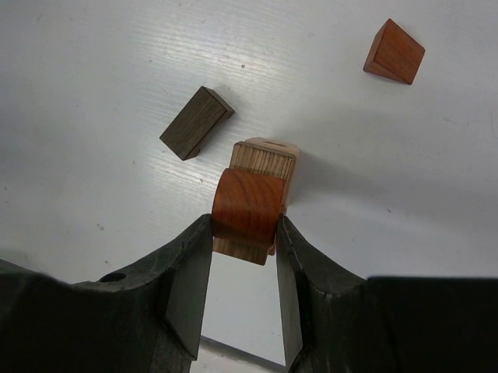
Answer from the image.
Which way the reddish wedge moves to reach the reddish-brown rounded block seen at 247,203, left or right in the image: left.
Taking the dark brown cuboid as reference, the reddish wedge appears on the right side in the photo.
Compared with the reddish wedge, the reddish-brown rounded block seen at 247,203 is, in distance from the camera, closer.
